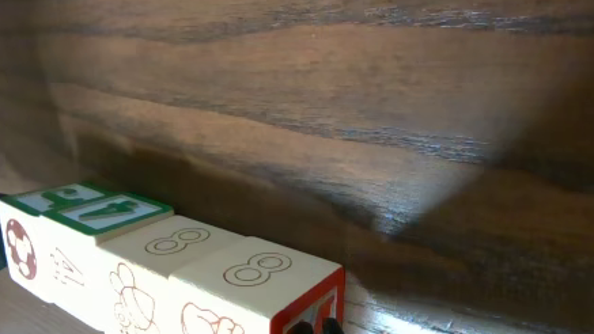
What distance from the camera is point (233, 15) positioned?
0.373 ft

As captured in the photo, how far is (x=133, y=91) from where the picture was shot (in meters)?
0.14

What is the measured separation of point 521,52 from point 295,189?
0.06 meters

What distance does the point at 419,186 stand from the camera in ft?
0.30

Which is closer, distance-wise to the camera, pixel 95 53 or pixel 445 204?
pixel 445 204

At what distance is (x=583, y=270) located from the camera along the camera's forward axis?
77 mm

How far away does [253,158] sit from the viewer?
0.12m

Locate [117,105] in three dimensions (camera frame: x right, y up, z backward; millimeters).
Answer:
(-60, 20, -149)

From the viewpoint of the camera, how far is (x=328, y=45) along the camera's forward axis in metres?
0.10

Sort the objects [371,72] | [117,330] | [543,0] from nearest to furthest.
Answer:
1. [543,0]
2. [371,72]
3. [117,330]

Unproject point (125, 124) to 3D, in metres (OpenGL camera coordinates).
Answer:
(-0.057, 0.014, -0.149)

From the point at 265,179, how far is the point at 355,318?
1.67 inches

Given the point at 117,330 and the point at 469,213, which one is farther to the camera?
the point at 117,330

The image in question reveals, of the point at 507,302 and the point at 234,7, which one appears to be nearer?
the point at 507,302

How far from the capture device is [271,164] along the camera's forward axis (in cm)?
11.5

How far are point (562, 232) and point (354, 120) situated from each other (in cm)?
4.7

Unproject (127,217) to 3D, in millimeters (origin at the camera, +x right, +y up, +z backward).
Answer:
(-50, -15, -131)

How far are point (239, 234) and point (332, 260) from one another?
0.03 meters

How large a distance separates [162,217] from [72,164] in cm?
6.2

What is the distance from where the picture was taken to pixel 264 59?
0.362 ft

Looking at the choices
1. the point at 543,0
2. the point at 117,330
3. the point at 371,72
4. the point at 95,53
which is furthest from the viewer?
the point at 95,53

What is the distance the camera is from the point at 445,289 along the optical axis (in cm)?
9.3
